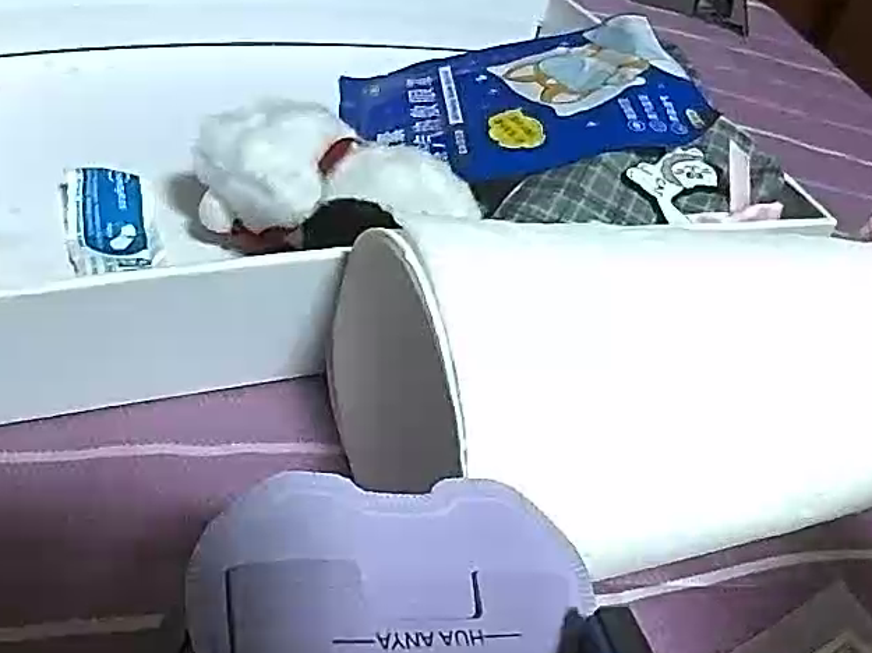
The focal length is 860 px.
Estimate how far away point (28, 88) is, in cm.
27.7
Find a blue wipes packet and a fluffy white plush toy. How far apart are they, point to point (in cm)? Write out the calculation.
Blue wipes packet: pixel (519, 108), depth ≈ 27.1 cm
Fluffy white plush toy: pixel (279, 158), depth ≈ 20.9 cm
Gap across the image ≈ 7.9 cm
Depth gap = 27.1 − 20.9 = 6.2 cm
Distance = √(gap across the image² + depth gap²) = √(7.9² + 6.2²) = 10.0 cm
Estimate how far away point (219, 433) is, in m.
0.193
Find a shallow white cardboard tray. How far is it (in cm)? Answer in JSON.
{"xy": [63, 63], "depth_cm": 29.3}
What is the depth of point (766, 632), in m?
0.184
